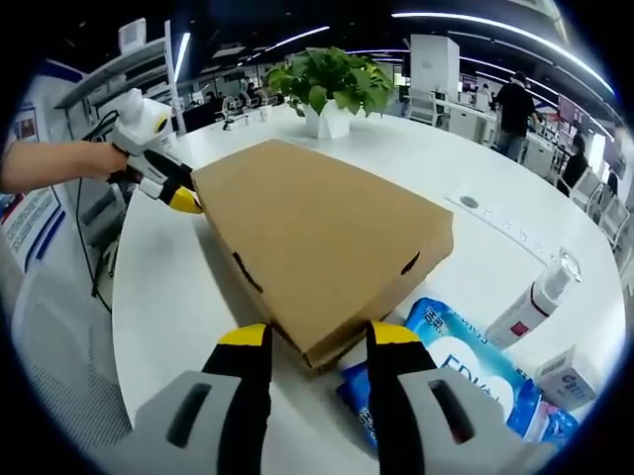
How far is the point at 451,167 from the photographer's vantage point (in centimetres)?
42.1

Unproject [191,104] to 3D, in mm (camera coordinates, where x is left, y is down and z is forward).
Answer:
(3743, -3848, 4448)

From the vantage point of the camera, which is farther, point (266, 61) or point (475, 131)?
point (266, 61)

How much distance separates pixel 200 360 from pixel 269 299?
132 millimetres

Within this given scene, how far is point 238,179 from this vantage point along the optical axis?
0.728ft

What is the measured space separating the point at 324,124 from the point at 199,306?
56.1 centimetres

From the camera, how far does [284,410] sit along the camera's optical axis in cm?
12.1

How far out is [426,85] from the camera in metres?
3.573

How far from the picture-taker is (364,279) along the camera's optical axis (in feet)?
0.357

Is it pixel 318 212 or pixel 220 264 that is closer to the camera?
pixel 318 212

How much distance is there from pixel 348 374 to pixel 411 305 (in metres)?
0.111

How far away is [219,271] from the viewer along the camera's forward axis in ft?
0.771

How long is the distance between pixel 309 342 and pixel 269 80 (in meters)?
0.648

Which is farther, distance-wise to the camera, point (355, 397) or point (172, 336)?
point (172, 336)

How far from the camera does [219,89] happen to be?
4604 millimetres

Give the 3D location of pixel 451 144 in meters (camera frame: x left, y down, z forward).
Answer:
(-0.458, -0.306, 0.563)

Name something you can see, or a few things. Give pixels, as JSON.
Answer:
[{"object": "bottle", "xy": [535, 297]}, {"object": "blue packet", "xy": [466, 371]}, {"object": "small carton", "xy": [570, 381]}]

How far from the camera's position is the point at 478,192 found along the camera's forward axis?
0.336 m
